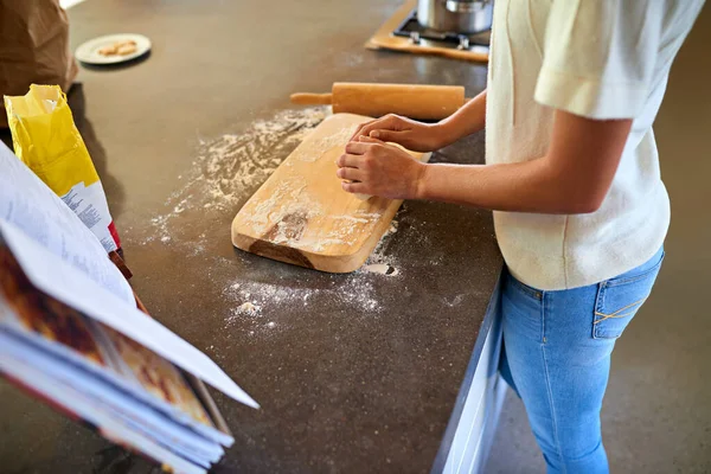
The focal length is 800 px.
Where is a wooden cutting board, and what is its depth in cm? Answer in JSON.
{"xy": [315, 206], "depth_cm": 142.6}
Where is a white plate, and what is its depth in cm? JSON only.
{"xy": [108, 40], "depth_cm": 213.7}
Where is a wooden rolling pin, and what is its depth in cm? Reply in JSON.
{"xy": [389, 100], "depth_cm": 169.0}
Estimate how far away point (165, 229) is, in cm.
147.2
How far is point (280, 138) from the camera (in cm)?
169.4
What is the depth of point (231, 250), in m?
1.42
